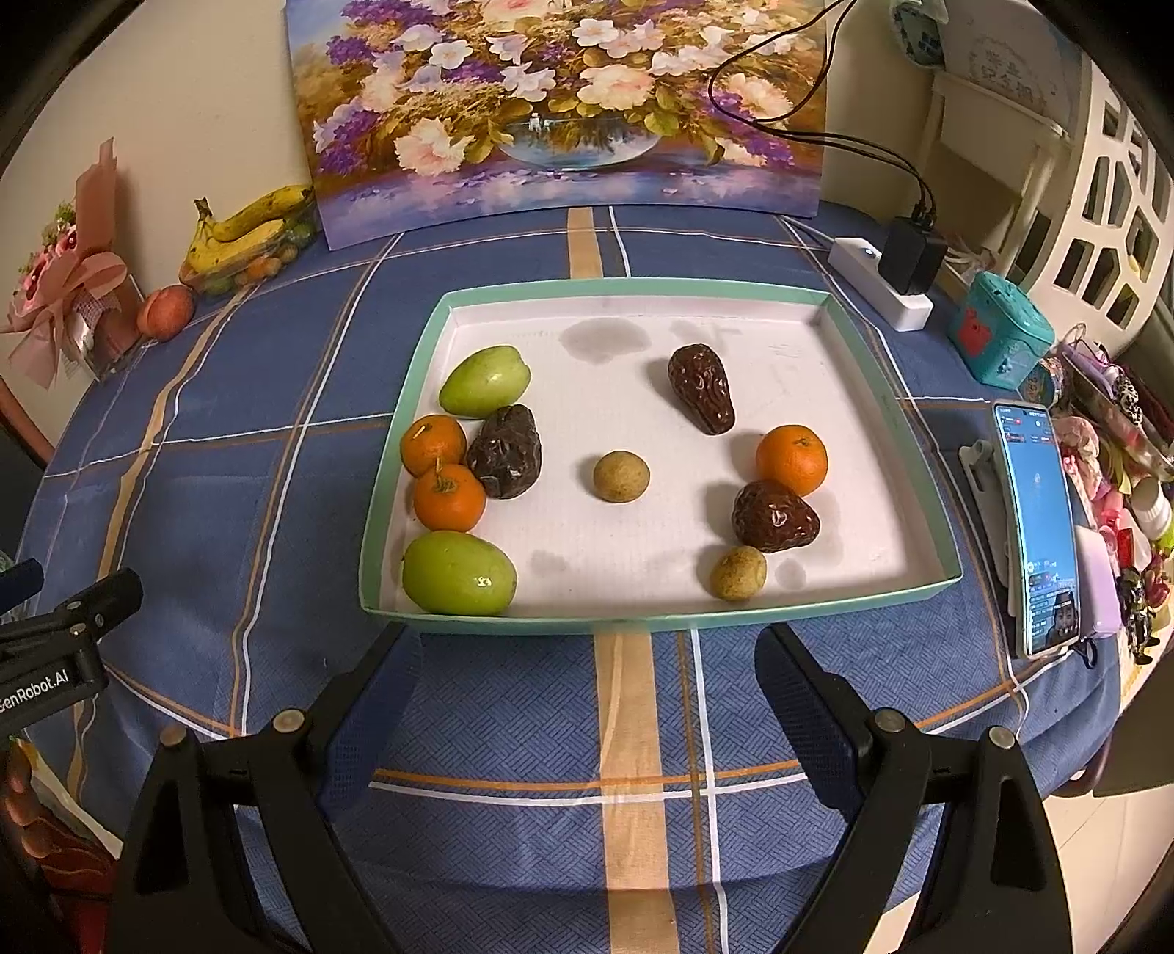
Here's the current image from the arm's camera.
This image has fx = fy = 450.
Q: From the camera's view, which side of the dark date located at (x=698, y=382) should you push, right or left, to slide it away from the green fruit located at (x=454, y=574)?
A: left
Q: If the green fruit located at (x=454, y=574) were packed so it is in the same image column as the dark date located at (x=698, y=382), would that mean pushing it left?
A: no
Q: In a y-up frame laid over the photo, is the y component of the offset vector from the dark date located at (x=698, y=382) toward the green fruit located at (x=454, y=574) positive or negative?
A: negative
